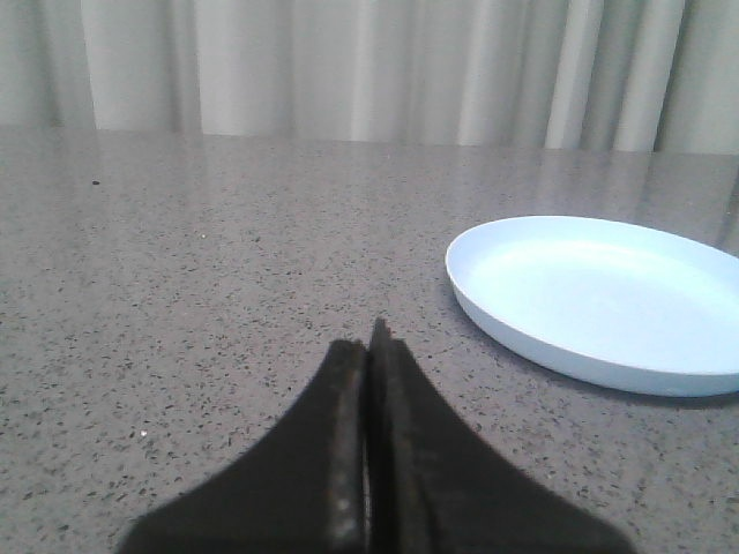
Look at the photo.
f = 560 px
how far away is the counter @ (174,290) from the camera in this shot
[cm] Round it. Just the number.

32

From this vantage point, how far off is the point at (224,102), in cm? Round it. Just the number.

67

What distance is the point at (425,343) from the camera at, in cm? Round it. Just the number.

28

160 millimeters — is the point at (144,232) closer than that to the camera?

No

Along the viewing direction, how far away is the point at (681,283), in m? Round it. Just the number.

0.35

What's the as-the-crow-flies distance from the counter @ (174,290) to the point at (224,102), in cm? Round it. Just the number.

41

